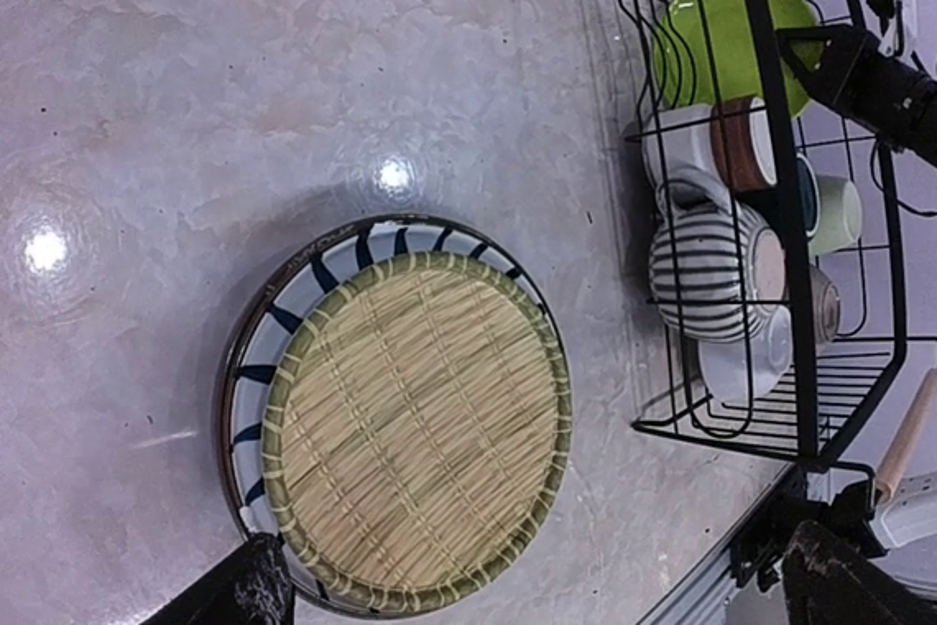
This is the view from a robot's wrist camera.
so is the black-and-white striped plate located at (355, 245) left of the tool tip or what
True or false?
True
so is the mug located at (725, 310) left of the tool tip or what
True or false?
False
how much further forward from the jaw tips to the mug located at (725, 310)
About 0.258 meters.
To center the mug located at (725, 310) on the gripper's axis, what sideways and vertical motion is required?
0.130 meters to the right; 0.092 meters down.
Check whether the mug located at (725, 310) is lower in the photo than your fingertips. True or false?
False.
